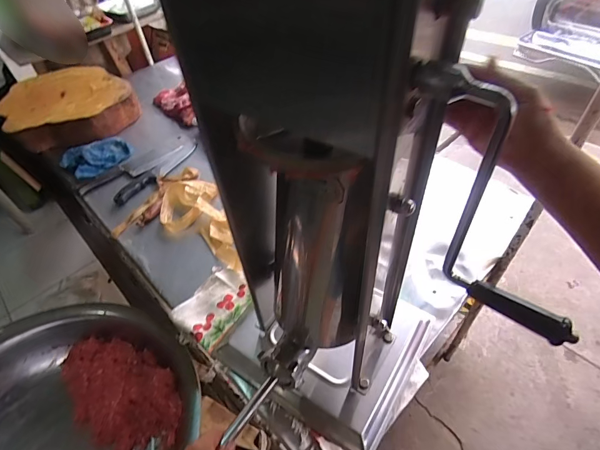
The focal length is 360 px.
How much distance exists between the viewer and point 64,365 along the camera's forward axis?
0.886 metres

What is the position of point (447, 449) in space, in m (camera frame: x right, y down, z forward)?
(0.471, 0.716, 1.153)

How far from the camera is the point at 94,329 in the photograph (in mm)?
897

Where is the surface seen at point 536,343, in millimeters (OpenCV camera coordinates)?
(883, 442, 1341)

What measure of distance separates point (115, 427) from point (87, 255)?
55.03 inches

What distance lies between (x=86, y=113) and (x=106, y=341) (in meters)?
0.735

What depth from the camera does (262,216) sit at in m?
0.503

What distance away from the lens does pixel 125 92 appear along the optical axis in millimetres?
1198

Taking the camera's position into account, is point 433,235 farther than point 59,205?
No

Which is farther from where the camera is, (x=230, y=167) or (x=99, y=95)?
(x=99, y=95)

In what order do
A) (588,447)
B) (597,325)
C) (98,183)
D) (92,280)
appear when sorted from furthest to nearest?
1. (92,280)
2. (597,325)
3. (588,447)
4. (98,183)

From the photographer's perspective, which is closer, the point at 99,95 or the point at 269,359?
the point at 269,359

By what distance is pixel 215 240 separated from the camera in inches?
32.73

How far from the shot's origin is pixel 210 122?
0.337 metres

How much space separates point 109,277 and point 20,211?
603 mm

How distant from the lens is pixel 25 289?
5.950 feet

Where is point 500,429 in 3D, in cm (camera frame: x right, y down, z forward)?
(66.1, 67.1, 118.5)

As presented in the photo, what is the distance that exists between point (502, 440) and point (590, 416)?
31.1cm

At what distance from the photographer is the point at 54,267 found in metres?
1.893

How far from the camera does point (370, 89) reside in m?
0.334

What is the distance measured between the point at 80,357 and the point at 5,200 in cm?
126.6

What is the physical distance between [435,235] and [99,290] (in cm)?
138.6

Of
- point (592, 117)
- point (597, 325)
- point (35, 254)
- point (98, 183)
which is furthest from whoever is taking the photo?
point (35, 254)
